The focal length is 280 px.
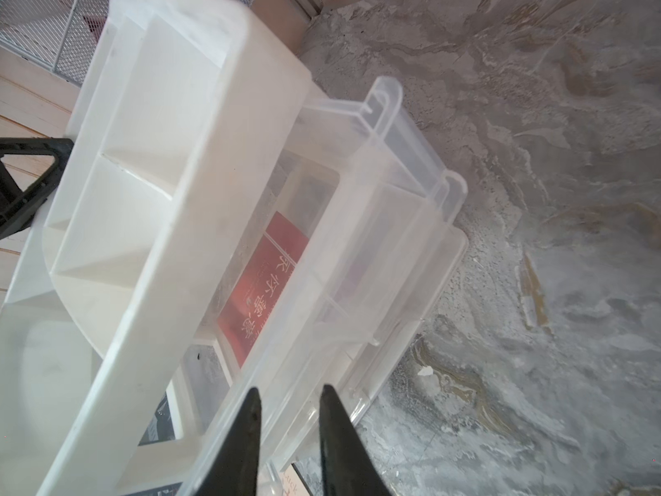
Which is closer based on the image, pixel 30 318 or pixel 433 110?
pixel 30 318

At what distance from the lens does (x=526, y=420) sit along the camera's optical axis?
20.2cm

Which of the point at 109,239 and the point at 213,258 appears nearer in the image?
the point at 213,258

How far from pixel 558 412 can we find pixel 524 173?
0.520 feet

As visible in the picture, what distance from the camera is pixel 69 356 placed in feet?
0.59

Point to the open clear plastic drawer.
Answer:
(405, 145)

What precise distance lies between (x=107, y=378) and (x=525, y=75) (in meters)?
0.35

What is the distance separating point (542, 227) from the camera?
226 mm

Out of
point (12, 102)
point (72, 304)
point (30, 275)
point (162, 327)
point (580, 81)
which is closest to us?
point (162, 327)

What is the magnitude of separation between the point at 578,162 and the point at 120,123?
29.9 cm

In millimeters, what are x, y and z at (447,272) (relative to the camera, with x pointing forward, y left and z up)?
(257, -98, -19)

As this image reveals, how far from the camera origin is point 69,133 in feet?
0.52

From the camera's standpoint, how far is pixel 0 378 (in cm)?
14.8

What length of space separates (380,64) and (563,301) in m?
0.33

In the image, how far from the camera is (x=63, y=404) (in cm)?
15.6

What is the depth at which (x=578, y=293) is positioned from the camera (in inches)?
8.07

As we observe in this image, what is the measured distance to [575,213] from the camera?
0.712 ft

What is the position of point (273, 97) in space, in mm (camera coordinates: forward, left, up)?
(99, 21, 51)
